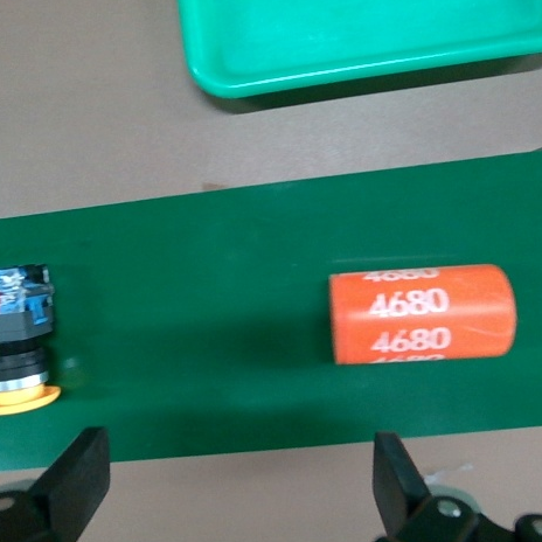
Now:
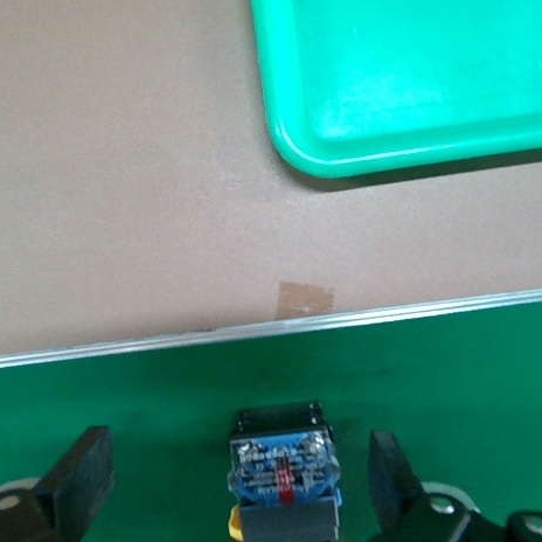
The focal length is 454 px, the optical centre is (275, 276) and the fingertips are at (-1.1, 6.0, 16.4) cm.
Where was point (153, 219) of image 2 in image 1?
[102, 134]
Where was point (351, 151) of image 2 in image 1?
[251, 78]
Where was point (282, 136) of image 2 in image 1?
[195, 66]
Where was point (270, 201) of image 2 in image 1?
[193, 121]
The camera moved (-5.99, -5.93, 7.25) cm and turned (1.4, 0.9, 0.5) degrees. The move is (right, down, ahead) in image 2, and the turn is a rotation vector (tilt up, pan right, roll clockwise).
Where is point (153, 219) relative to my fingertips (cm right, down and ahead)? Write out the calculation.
Same point in image 1: (102, 134)
Lens distortion: small
Corrected for the turn = (102, 134) rotated by (-1.4, -0.9, -0.5) degrees = (94, 147)
Parallax in y = 147 - 219 = -72 px
Pixels from centre = 147 - 276 = -129 px
Depth = (focal length × move down - pixels from centre × move ahead) / parallax = (454 × (-5.93) - (-129) × 7.25) / (-72) = (-2692.22 - (-935.25)) / (-72) = -1756.97 / (-72) = 24.4 cm
Right of the camera = (x - centre x) × depth / focal length = (153 - 275) × 24.4 / 454 = -6.6 cm
Down from the camera = (y - centre y) × depth / focal length = (219 - 276) × 24.4 / 454 = -3.1 cm
From the fingertips = (right, down, depth) - fingertips = (-6.6, -3.1, 24.4) - (-1.1, 6.0, 16.4) = (-5.5, -9.1, 8.0) cm
Between the fingers? no
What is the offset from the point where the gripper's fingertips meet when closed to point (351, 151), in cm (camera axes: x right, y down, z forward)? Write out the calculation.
Same point in image 1: (251, 78)
Lens distortion: small
Corrected for the turn = (251, 78) rotated by (-1.4, -0.9, -0.5) degrees = (242, 91)
Parallax in x = 242 - 351 = -109 px
Pixels from centre = 242 - 275 = -33 px
Depth = (focal length × move right - pixels from centre × move ahead) / parallax = (454 × (-5.99) - (-33) × 7.25) / (-109) = (-2719.46 - (-239.25)) / (-109) = -2480.21 / (-109) = 22.8 cm
Right of the camera = (x - centre x) × depth / focal length = (351 - 275) × 22.8 / 454 = 3.8 cm
Down from the camera = (y - centre y) × depth / focal length = (151 - 276) × 22.8 / 454 = -6.3 cm
From the fingertips = (right, down, depth) - fingertips = (3.8, -6.3, 22.8) - (-1.1, 6.0, 16.4) = (4.9, -12.3, 6.4) cm
Between the fingers? no
